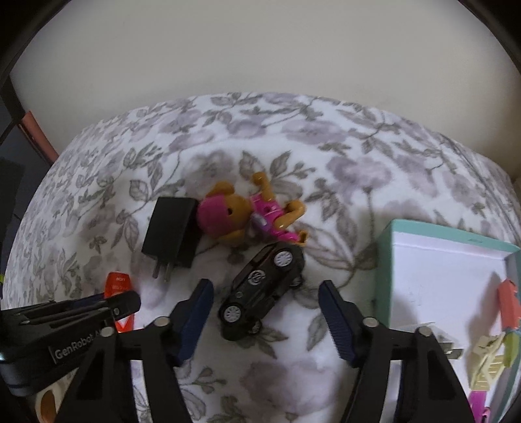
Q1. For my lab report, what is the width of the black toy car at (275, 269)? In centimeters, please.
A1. 3.0 centimeters.

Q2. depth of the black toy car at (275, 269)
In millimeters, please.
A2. 116 millimeters.

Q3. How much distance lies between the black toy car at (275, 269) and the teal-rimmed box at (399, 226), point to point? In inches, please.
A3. 3.8 inches.

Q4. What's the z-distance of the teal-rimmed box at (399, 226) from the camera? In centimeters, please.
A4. 12.5 centimeters.

